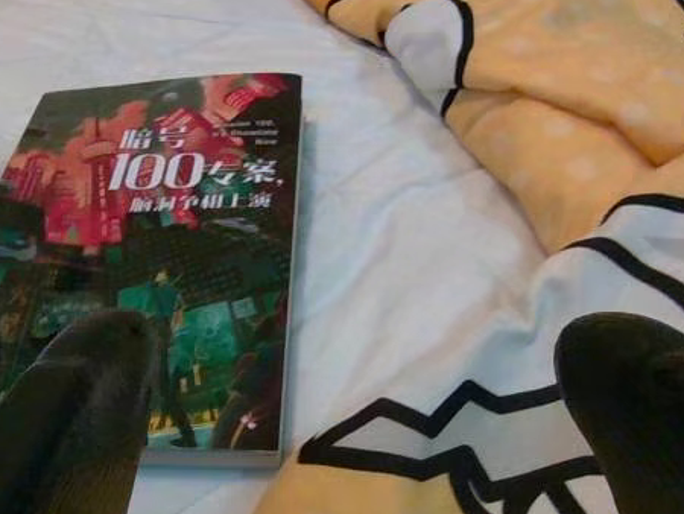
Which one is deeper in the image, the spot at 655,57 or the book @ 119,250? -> spot at 655,57
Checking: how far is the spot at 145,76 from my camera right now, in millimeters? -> 370
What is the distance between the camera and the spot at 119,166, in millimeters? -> 280
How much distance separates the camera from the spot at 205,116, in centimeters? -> 30
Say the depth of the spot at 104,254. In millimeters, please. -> 245
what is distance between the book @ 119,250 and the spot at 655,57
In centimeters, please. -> 25
